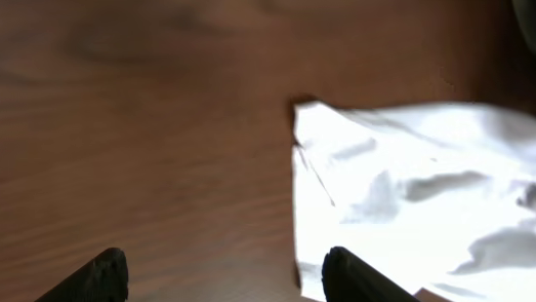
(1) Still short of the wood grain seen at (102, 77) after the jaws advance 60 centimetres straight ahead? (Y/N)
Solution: N
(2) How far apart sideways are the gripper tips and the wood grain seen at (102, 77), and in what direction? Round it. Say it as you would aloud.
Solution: left by twelve centimetres
